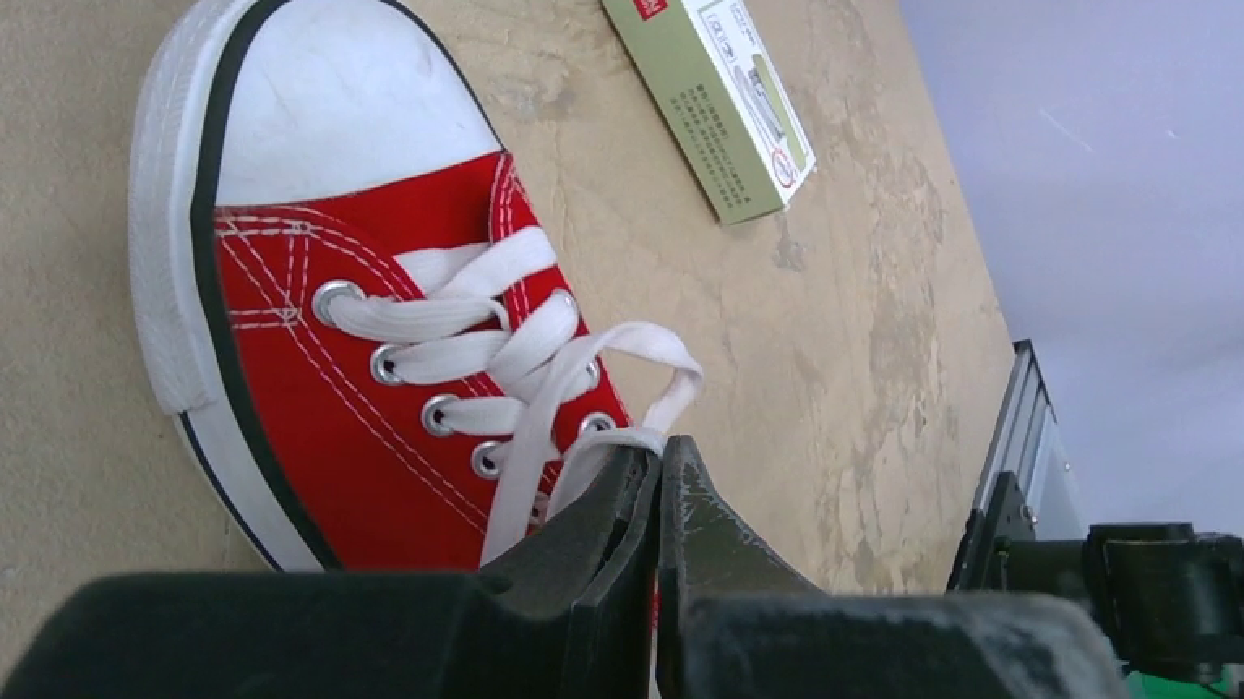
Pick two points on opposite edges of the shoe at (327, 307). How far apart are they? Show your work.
Actual span ≈ 8.8 cm
Opposite edges: (179, 427), (511, 160)
Span in the image = sqrt((511 - 179)^2 + (427 - 160)^2) = 426 px
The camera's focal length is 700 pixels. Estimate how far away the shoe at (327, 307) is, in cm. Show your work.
Distance from the camera = focal length * actual span / span in the image = 700 * 8.8 / 426 = 14.5 cm
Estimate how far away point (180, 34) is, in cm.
13.3
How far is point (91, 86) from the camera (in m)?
0.143
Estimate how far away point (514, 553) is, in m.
0.084
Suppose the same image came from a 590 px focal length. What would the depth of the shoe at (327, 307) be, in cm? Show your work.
Distance from the camera = focal length * actual span / span in the image = 590 * 8.8 / 426 = 12.2 cm
